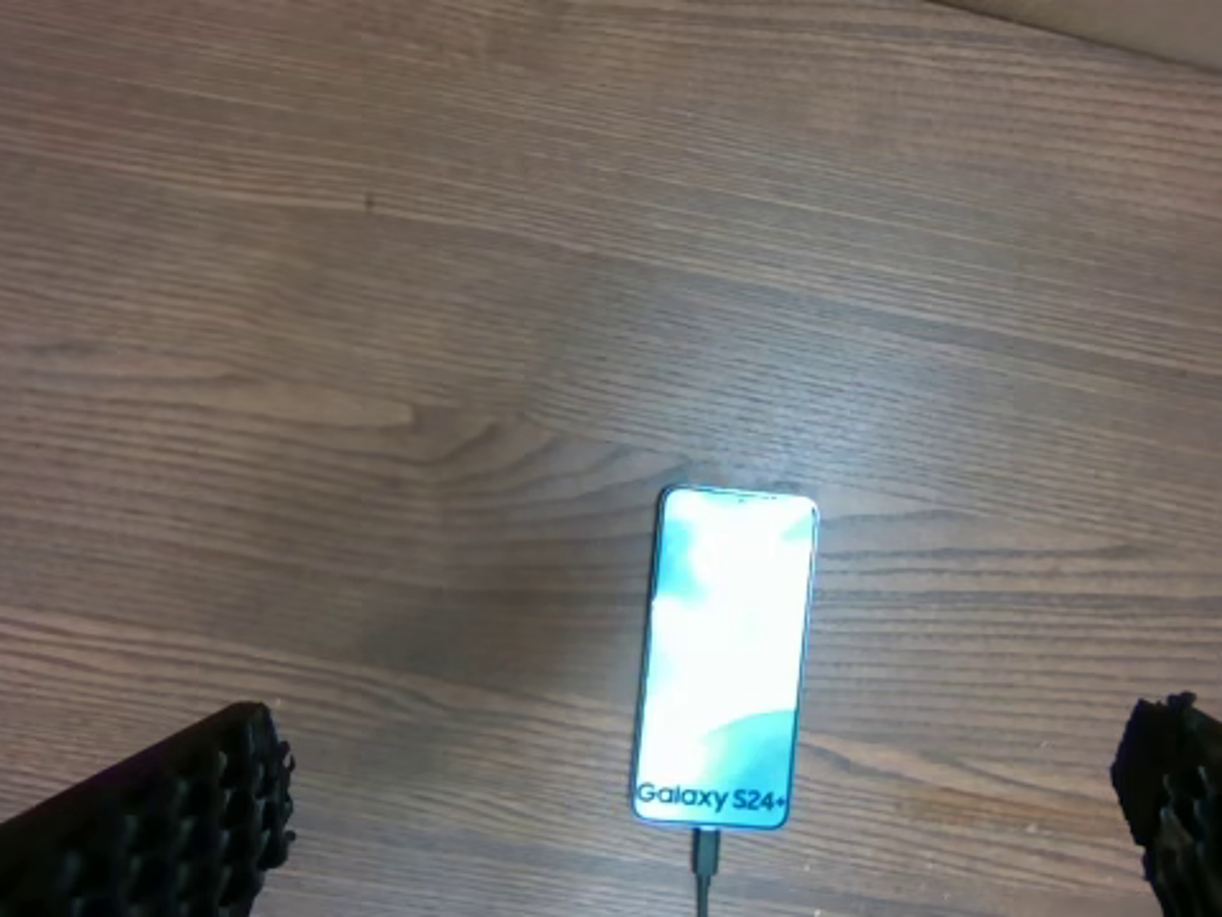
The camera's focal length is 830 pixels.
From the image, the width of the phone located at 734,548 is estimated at 2.9 inches.
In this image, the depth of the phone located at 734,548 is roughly 15.4 inches.
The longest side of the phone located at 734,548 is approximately 6.2 inches.
